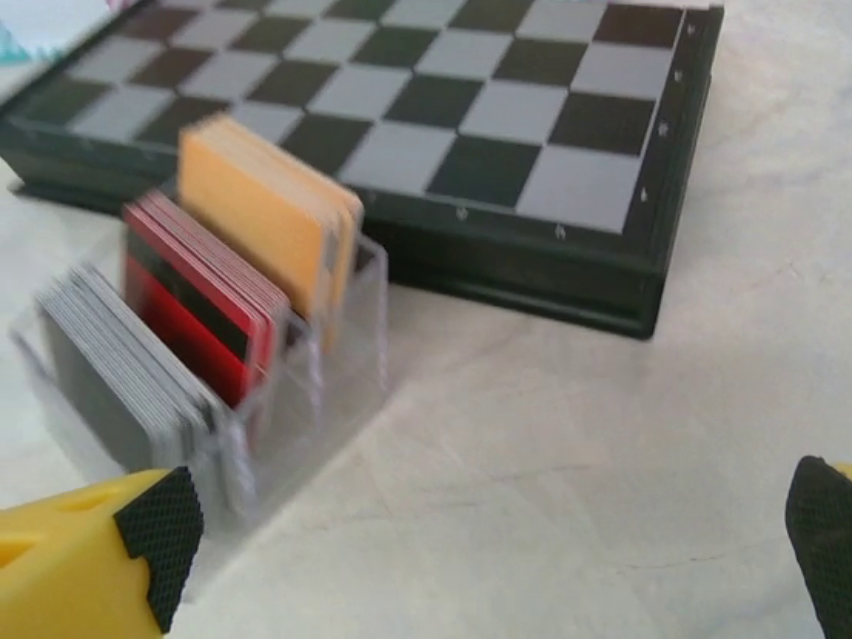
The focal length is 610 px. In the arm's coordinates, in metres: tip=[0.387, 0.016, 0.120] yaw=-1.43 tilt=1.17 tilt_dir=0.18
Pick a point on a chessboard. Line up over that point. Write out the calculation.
Chessboard: pixel (432, 102)
Spot straight below the gripper: (532, 637)
Gap right in the image ≈ -0.033 m
Gap up in the image ≈ 0.211 m
Image right, in the arm's axes = (cos(yaw), sin(yaw)) = (cos(-1.43), sin(-1.43)) = (0.140, -0.990)
Image up, in the arm's axes = (-sin(yaw), cos(yaw)) = (0.990, 0.140)
Move = gap right × image right + gap up × image up = -0.033 × (0.140, -0.990) + 0.211 × (0.990, 0.140) = (0.204, 0.062) m
Target = tip + move = (0.387, 0.016) + (0.204, 0.062) = (0.591, 0.078) m
Length of the move = √(0.204² + 0.062²) = 0.213 m
Lined up before moving (within 0.02 m)? 0.213 ≥ 0.02, so no
